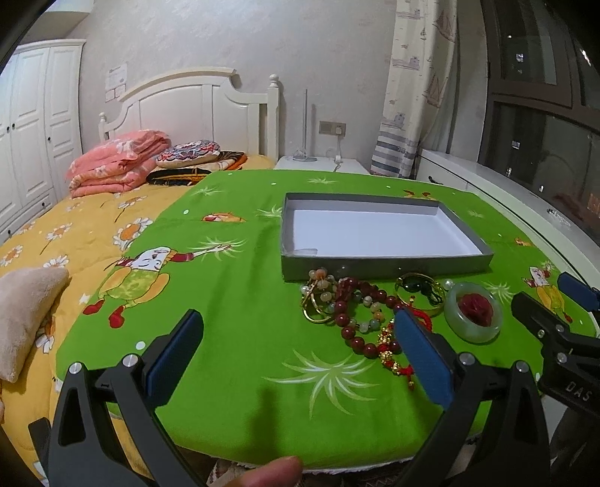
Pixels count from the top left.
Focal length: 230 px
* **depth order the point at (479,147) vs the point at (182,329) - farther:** the point at (479,147)
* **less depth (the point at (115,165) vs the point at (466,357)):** the point at (466,357)
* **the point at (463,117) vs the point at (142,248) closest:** the point at (142,248)
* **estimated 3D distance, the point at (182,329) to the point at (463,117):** 132.0 centimeters
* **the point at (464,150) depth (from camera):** 90.0 centimeters
